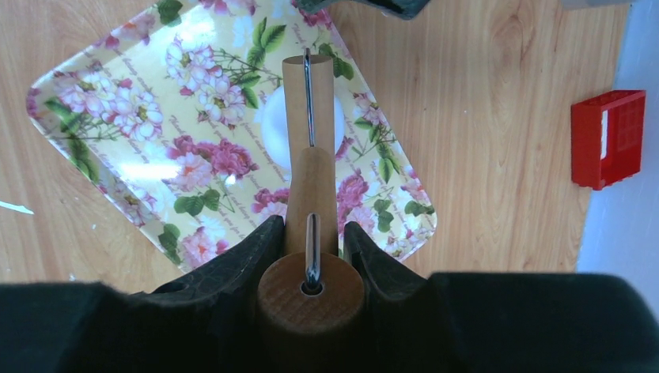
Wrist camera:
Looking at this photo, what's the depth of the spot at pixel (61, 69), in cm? 21.5 centimeters
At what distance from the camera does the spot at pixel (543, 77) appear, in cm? 35.9 centimeters
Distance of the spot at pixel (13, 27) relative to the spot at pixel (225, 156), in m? 0.154 meters
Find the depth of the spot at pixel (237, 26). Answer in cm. 25.3 centimeters
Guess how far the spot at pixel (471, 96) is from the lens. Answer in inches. 13.3 inches
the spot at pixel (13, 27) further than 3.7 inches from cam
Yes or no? yes
